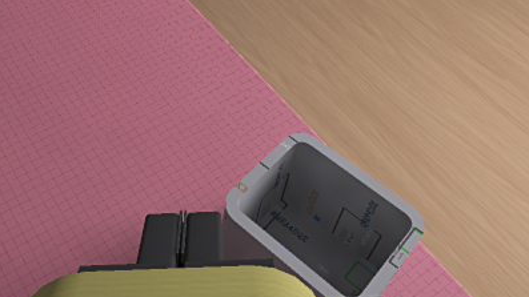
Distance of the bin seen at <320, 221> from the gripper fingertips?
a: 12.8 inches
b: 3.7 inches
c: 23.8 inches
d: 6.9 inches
a
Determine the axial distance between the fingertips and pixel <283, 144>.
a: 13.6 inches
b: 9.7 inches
b
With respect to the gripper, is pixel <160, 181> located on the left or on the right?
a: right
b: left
b
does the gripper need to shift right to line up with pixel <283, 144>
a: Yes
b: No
a
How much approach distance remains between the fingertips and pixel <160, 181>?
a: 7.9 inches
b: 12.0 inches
b
